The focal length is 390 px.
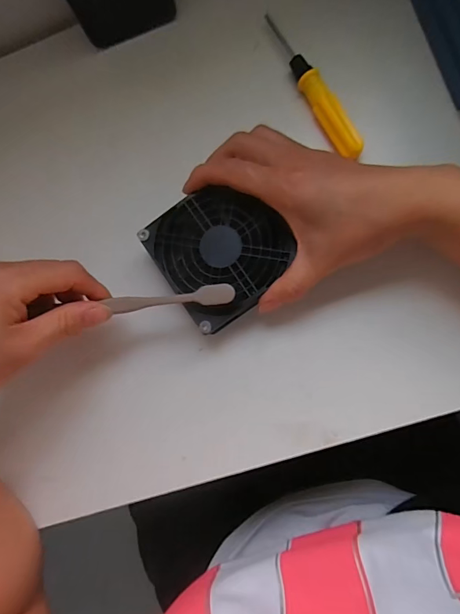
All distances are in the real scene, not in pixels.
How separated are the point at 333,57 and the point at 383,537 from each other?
0.440m

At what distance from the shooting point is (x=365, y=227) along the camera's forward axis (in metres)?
0.238

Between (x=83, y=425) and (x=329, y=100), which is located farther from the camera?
(x=83, y=425)

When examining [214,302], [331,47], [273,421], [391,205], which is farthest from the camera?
[331,47]

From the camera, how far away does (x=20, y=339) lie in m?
0.239

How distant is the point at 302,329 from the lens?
0.300 m

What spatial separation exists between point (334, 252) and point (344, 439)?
0.458 feet

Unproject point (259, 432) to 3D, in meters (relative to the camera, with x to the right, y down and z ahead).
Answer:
(0.022, 0.096, 0.302)

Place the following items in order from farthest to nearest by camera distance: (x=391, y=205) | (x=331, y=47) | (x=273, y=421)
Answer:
1. (x=331, y=47)
2. (x=273, y=421)
3. (x=391, y=205)

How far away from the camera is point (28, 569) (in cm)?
30.4

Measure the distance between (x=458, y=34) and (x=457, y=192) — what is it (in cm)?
12.6

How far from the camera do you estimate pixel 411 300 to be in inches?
11.30

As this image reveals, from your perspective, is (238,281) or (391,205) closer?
(391,205)

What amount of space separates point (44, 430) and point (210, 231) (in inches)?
8.38

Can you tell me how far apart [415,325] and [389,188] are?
0.352 feet

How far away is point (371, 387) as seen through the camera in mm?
291

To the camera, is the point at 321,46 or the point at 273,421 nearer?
the point at 273,421

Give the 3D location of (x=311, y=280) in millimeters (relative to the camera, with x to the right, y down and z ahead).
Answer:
(54, -18, 261)

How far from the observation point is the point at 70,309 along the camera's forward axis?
26.0 centimetres

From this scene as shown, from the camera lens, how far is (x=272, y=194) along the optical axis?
25.2 cm

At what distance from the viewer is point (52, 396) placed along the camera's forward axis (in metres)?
0.324

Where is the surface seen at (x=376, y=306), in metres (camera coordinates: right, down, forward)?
(0.108, -0.001, 0.291)

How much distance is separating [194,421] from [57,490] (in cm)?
12.8
